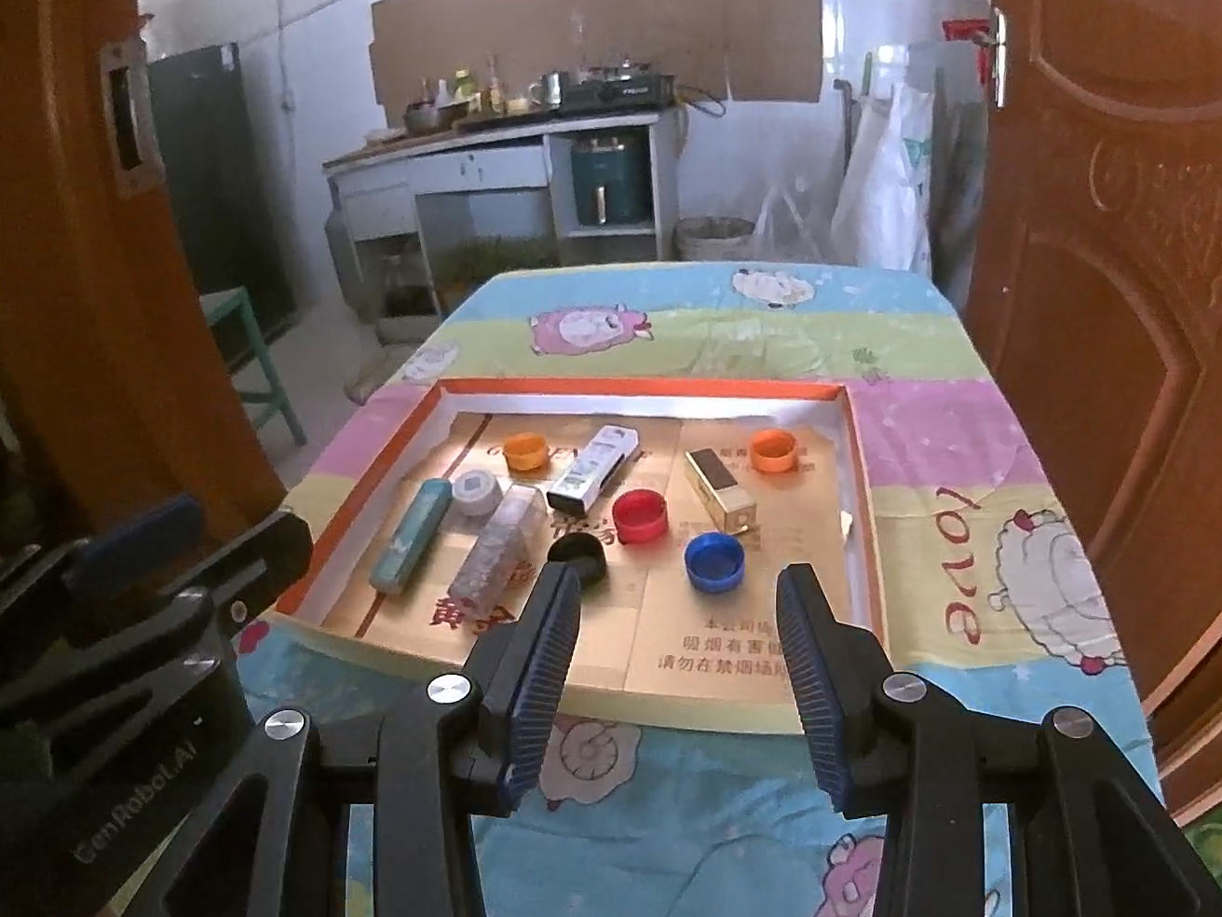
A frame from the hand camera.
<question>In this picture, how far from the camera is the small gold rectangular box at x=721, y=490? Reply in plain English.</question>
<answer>Its depth is about 31.0 cm.</answer>
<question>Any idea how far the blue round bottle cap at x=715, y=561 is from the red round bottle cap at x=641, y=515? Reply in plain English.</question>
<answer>roughly 5.4 cm</answer>
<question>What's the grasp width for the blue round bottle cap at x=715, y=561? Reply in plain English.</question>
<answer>3.1 cm wide.</answer>
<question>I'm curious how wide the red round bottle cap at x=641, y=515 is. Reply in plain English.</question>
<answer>It's about 3.1 cm across.</answer>
